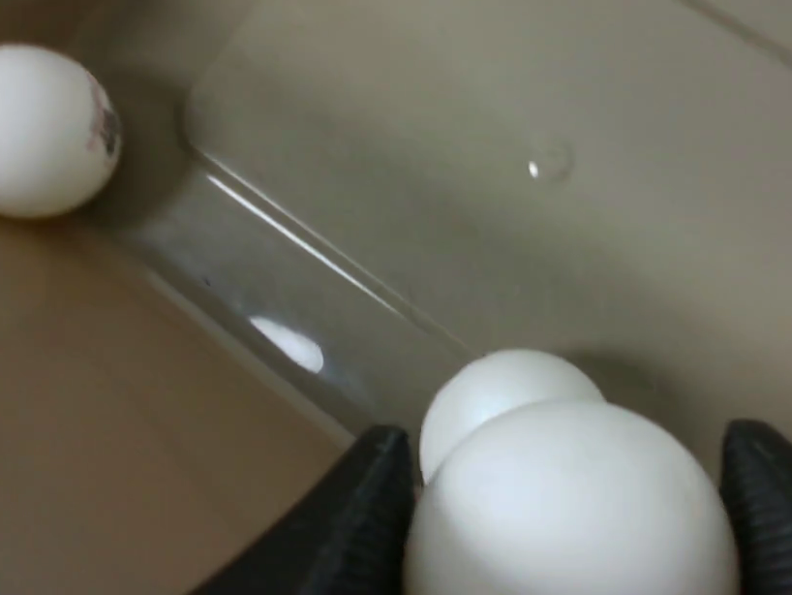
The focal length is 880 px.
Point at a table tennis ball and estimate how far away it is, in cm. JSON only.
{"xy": [16, 116], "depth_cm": 19.0}
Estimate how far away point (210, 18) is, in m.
0.24
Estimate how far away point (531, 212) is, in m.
0.23
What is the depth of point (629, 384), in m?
0.22
